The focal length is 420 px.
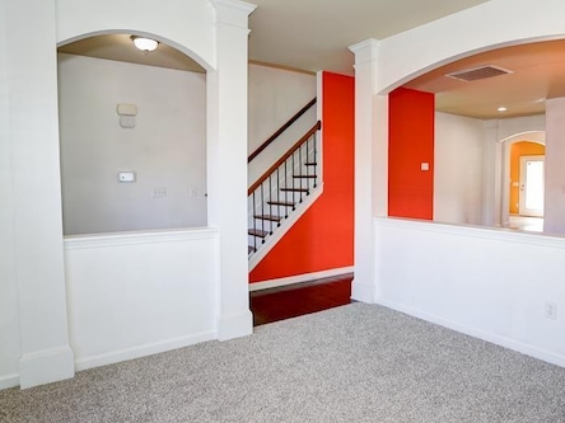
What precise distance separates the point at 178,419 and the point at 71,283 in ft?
4.11

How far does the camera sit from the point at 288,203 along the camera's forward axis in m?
5.42

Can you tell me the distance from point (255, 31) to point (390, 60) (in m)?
1.34

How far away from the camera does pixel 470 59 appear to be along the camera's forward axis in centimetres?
413

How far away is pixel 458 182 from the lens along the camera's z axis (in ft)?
27.7

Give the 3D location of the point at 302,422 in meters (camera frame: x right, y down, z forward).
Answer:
(0.11, 1.12, 2.26)

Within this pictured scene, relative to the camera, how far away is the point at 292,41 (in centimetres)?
417

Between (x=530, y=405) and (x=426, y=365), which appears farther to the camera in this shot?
(x=426, y=365)

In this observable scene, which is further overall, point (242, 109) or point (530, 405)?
point (242, 109)

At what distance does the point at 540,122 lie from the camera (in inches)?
314

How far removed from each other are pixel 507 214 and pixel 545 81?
15.9ft

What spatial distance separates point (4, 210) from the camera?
110 inches

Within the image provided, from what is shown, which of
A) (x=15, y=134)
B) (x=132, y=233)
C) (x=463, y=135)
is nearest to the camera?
(x=15, y=134)

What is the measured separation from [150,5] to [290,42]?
151 centimetres

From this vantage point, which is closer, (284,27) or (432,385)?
(432,385)

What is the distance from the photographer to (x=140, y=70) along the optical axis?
510 centimetres

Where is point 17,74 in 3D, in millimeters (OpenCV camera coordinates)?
(-1620, -853, 2730)

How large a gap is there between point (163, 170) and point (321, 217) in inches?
80.6

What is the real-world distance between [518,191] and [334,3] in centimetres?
1155

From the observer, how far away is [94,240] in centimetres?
308

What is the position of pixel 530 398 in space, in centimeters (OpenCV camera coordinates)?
(146, 111, 236)

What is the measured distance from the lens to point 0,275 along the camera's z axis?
2.81 metres

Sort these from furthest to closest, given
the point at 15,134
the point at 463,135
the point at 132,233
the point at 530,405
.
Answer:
the point at 463,135, the point at 132,233, the point at 15,134, the point at 530,405
